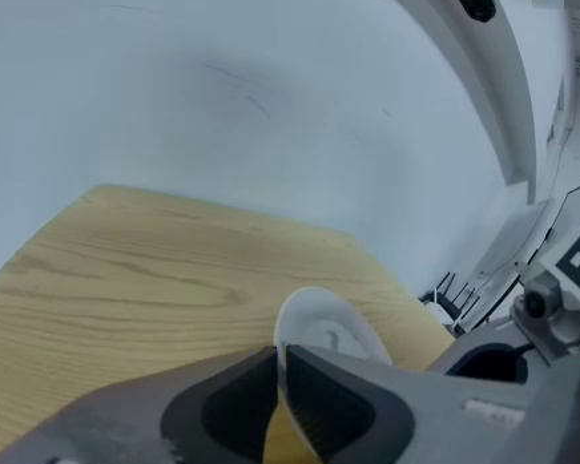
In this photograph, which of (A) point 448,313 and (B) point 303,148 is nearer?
(B) point 303,148

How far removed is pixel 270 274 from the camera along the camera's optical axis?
10.09 inches

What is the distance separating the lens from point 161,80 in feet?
0.798

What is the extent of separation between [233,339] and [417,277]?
0.889 metres

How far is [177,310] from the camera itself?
0.508 feet

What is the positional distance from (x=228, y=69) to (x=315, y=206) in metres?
0.328

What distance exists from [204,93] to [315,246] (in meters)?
0.339

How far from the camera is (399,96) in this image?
40.3 cm

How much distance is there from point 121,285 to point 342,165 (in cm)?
45.2

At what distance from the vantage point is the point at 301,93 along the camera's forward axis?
13.31 inches

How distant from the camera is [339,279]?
31.2 centimetres

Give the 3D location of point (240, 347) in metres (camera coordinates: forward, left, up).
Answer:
(0.151, 0.041, -0.098)

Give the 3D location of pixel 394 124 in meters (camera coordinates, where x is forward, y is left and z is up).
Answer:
(0.436, -0.256, 0.263)

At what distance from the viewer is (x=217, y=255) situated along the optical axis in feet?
0.805

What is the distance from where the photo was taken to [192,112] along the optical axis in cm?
29.0

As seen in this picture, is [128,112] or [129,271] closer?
[129,271]

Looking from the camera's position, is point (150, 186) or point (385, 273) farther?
point (385, 273)

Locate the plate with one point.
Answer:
[326, 329]
